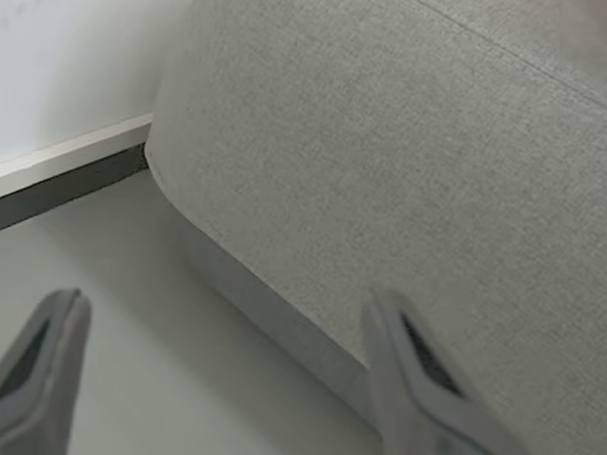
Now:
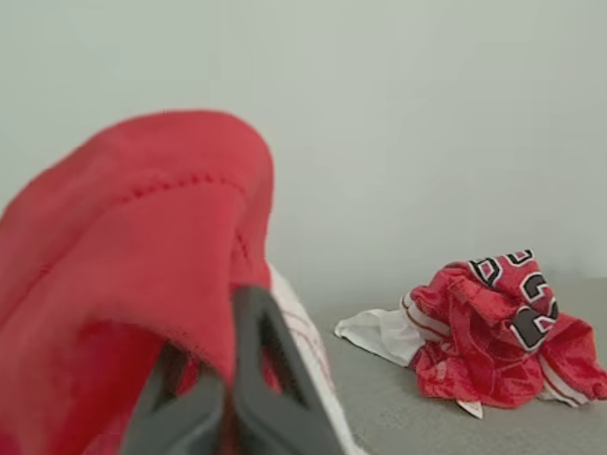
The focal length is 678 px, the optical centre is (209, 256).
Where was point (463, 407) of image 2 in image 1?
out of view
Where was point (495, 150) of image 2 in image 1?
out of view
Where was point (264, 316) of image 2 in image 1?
on the gripper
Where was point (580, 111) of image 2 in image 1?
out of view
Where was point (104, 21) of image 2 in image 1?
out of view
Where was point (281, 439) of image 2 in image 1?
on the gripper
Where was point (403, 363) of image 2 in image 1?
out of view
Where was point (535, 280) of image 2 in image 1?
out of view
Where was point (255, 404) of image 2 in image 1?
on the gripper
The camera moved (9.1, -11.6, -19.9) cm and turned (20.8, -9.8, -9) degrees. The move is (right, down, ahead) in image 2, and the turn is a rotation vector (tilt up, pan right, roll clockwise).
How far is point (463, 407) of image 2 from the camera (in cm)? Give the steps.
In image 1: out of view, so can't triangulate
Estimated depth: about 57.8 cm
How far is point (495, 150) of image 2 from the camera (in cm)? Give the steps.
In image 1: out of view, so can't triangulate
Estimated depth: about 96.7 cm
